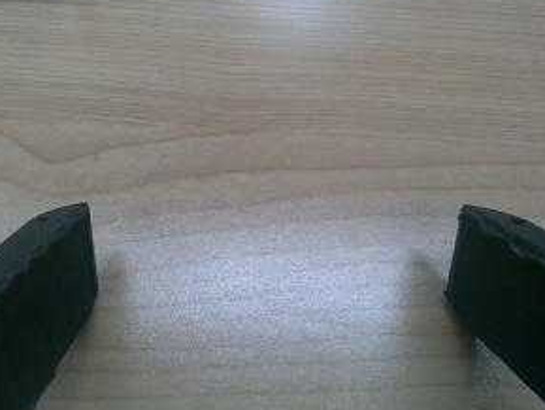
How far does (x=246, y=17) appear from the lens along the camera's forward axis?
0.162 m

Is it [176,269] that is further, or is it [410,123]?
[410,123]

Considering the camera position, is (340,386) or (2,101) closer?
(340,386)

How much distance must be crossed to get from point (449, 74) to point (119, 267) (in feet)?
0.441

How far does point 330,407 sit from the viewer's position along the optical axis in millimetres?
102

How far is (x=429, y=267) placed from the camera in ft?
0.396

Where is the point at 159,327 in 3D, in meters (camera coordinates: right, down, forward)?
(-0.030, 0.032, 0.106)

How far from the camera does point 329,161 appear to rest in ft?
0.439

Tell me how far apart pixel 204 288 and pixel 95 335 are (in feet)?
0.101

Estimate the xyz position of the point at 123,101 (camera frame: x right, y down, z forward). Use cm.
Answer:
(-5.2, -3.6, 13.7)

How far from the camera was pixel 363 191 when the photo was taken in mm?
130

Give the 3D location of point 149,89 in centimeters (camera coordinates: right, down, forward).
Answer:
(-4.3, -4.1, 14.1)

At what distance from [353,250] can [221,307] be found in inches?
1.62

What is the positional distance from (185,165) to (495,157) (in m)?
0.101

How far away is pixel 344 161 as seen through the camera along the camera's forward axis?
0.134m

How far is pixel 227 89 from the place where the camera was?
0.144 meters

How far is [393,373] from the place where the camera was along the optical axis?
107 mm

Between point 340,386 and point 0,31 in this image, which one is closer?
point 340,386

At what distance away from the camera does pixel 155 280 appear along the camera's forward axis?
0.363ft

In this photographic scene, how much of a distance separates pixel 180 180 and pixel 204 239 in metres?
0.021

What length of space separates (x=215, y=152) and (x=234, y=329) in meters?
0.056
